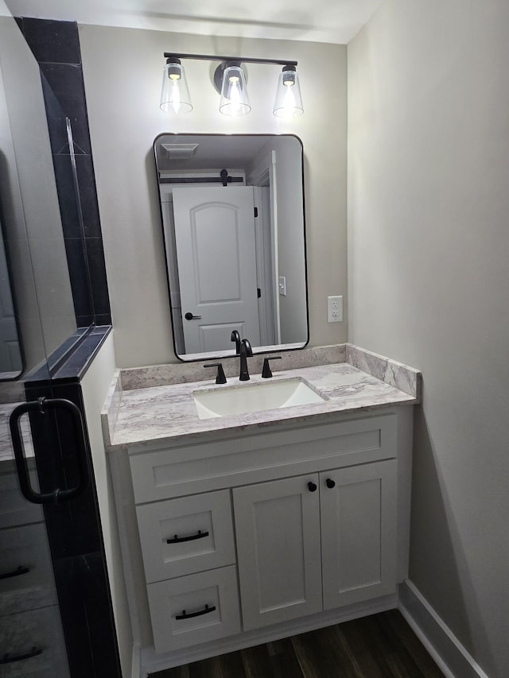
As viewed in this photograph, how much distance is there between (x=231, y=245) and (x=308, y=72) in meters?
0.77

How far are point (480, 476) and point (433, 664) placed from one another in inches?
29.5

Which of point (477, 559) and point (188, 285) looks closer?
point (477, 559)

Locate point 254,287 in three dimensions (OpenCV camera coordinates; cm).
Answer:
(0, -22, 170)

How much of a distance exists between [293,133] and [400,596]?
1.92 metres

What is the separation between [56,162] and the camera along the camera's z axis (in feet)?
4.61

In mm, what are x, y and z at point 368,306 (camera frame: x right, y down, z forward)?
(478, -137, 1670)

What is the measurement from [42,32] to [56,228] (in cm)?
70

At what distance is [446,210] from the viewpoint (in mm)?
1174

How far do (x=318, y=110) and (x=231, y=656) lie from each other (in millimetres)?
2138

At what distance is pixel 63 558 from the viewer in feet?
3.33

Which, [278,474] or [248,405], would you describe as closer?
[278,474]

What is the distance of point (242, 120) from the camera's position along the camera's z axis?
1.60m

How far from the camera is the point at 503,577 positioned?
1.09m

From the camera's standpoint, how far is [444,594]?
1.34m

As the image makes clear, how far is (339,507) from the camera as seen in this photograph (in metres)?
1.41

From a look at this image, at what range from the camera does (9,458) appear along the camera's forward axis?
29.8 inches

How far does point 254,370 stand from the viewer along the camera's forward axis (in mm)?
1777

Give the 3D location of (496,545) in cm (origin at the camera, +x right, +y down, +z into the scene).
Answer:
(67, 57, 110)

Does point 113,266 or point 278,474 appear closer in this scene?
point 278,474

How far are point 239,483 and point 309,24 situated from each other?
66.7 inches
